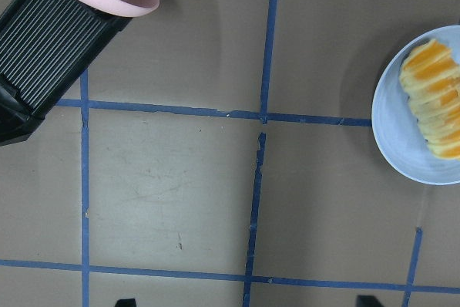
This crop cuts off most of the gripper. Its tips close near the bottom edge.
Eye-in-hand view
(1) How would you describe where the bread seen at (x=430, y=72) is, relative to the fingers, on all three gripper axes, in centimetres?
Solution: right by 24.1 cm / up by 15.2 cm / forward by 28.5 cm
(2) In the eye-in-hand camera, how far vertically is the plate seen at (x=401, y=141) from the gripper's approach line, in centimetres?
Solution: up by 6.9 cm
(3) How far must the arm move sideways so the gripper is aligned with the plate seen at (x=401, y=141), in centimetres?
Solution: right by 23.5 cm
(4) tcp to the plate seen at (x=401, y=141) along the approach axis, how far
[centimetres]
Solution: 33.3 cm
